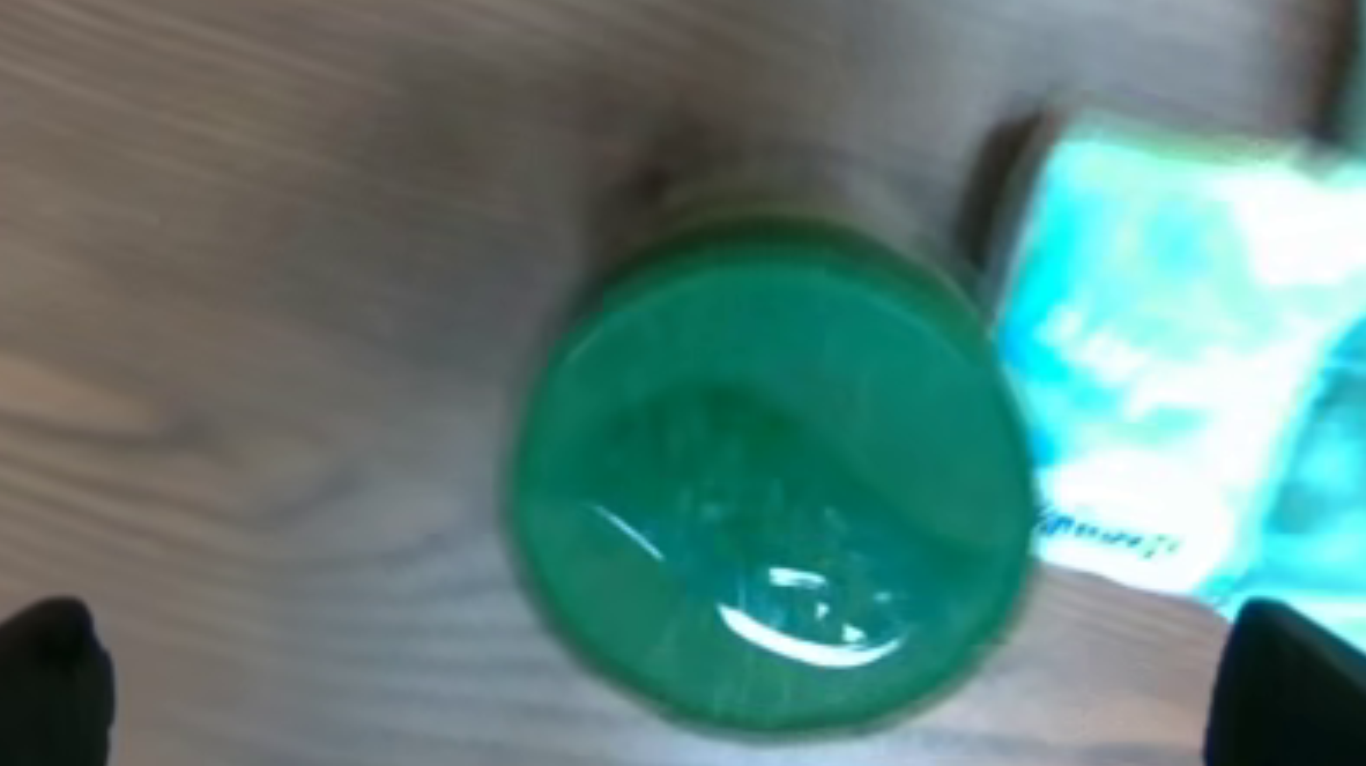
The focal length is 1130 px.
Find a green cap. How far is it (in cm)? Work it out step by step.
Location: (767, 466)
Opposite edges: (511, 476), (1031, 476)
Apparent span = 1031 - 511 = 520 px
Real span ≈ 6.3 cm
Distance = focal length * real span / apparent span = 1130 * 6.3 / 520 = 13.7 cm
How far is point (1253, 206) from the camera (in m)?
0.174
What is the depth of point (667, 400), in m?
0.136
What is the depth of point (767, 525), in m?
0.137
